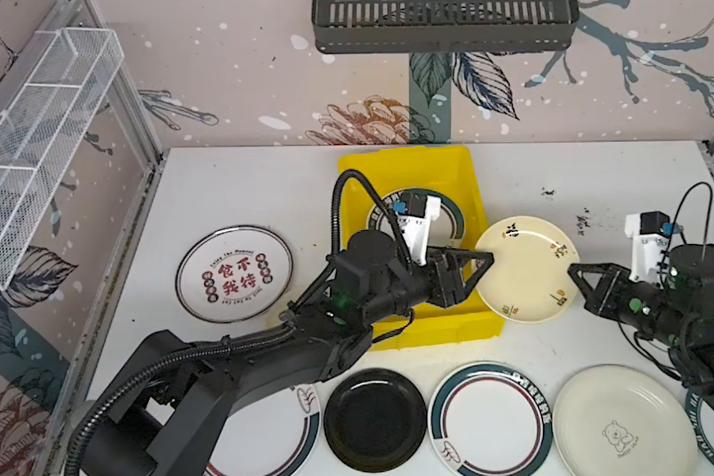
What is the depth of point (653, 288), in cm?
72.4
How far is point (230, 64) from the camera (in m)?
1.139
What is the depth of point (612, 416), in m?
0.872
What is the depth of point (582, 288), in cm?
79.5
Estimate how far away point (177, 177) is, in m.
1.237
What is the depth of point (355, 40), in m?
0.948
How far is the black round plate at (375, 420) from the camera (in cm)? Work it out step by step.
Actual size ≈ 14.6 cm
Edge pixels: (333, 450), (417, 389)
Apparent size = sqrt((417 - 333)^2 + (450 - 389)^2) = 104 px
Focal length ≈ 600 px
Distance = focal length * actual size / apparent size = 600 * 14.6 / 104 = 84.2 cm
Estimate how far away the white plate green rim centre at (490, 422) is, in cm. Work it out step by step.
Actual size ≈ 17.6 cm
Edge pixels: (434, 394), (546, 450)
Apparent size = sqrt((546 - 434)^2 + (450 - 394)^2) = 125 px
Distance = focal length * actual size / apparent size = 600 * 17.6 / 125 = 84.5 cm
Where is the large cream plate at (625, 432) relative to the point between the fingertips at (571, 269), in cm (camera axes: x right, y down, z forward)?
8.7, 24.0, 3.1
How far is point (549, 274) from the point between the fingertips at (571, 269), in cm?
3.1
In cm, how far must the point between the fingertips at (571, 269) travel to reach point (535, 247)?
5.7
